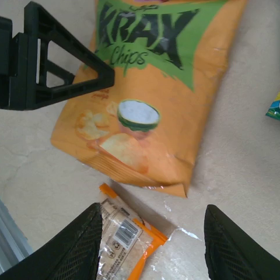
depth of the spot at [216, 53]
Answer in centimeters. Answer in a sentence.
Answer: The spot at [216, 53] is at a depth of 17.6 centimeters.
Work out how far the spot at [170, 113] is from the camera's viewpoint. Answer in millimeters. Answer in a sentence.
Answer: The distance from the camera to the spot at [170, 113] is 183 millimeters.
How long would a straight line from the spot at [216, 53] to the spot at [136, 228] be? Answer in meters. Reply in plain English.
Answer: Straight-line distance, the spot at [216, 53] to the spot at [136, 228]: 0.155 meters.
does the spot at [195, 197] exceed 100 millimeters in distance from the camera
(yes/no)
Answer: yes
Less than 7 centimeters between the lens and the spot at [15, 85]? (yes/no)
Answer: no
